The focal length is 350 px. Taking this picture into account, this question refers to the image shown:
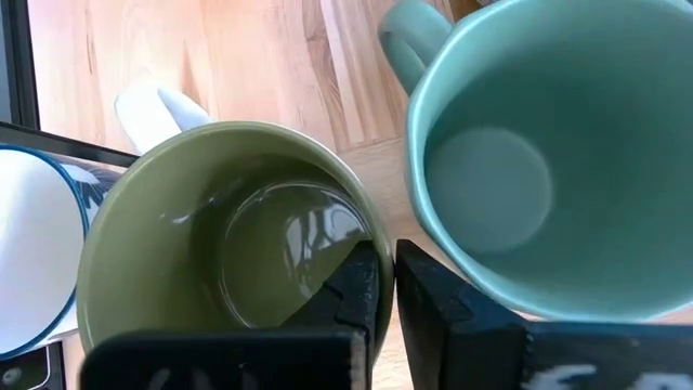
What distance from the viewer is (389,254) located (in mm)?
95

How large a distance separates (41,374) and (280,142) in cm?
24.9

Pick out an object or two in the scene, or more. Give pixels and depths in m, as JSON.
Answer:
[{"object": "olive-green mug", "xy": [218, 249], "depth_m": 0.160}, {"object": "teal-green mug", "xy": [541, 163], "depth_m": 0.173}]

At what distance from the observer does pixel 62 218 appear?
0.462 ft

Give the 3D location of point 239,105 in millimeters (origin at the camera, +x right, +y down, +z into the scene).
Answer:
(-81, -65, 251)

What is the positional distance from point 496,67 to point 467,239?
0.086 meters

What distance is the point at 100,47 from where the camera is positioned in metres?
0.267

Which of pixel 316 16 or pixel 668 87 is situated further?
pixel 316 16

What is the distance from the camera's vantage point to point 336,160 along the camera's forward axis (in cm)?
10.2

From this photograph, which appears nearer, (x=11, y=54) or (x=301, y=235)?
(x=301, y=235)

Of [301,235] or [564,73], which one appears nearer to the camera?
[564,73]

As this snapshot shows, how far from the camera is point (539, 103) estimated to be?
0.142 m

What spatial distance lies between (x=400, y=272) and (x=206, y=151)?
76mm

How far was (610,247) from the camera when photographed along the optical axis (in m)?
0.115

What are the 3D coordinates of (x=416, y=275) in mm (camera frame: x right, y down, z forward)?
(14, 18, 80)

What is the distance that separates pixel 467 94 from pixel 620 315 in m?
0.088

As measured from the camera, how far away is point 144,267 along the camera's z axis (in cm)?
12.4

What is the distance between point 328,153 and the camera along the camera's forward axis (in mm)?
103
